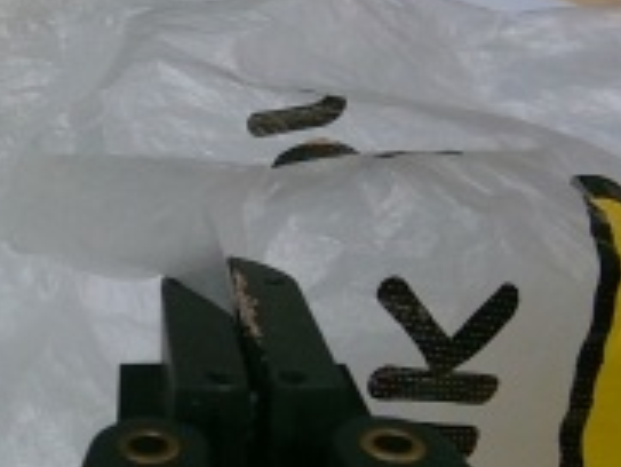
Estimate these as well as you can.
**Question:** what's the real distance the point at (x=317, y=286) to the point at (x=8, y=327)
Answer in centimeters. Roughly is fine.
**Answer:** 15cm

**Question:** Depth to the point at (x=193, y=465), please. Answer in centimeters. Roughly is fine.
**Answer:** 7cm

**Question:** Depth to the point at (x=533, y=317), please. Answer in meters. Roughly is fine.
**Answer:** 0.13m

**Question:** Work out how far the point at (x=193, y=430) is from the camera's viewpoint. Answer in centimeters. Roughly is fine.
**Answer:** 7cm

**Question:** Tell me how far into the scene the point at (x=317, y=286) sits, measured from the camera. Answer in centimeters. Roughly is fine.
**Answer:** 13cm

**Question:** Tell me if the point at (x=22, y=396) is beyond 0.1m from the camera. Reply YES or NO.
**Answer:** YES

